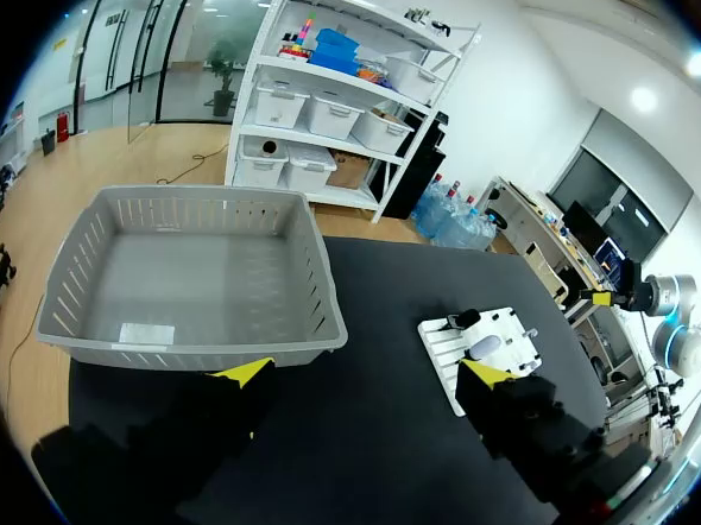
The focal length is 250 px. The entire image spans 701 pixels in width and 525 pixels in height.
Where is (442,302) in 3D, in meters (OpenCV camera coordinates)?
(0.166, 0.071, 0.426)

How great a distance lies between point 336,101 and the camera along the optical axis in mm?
1260

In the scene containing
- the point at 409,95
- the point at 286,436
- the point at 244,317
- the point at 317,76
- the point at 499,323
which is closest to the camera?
the point at 286,436

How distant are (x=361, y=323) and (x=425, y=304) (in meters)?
0.13

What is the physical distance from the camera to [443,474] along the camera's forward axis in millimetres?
204

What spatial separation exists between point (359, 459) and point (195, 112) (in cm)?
346.9

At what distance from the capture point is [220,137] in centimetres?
221.5

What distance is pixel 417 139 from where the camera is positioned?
4.878 ft

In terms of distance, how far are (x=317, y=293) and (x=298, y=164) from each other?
4.471 feet

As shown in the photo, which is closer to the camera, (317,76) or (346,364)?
(346,364)

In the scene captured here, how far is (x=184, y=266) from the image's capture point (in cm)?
29.0

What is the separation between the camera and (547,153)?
2.16 meters

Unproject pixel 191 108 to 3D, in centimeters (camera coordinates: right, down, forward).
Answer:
(-197.5, -189.3, 217.8)

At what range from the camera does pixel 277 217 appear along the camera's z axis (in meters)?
0.37

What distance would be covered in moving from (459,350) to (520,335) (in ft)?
0.71

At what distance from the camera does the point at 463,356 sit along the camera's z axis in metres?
0.34

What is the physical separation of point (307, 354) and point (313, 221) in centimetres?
16.6

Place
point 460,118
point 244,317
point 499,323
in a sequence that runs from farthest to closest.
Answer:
point 460,118 → point 499,323 → point 244,317

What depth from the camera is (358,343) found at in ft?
1.01

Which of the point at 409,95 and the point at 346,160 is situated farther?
the point at 346,160

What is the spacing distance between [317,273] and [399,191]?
1.81 meters

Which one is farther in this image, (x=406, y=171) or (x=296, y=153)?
(x=406, y=171)

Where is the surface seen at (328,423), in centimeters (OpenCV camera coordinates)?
(-2.6, 16.8, 22.3)
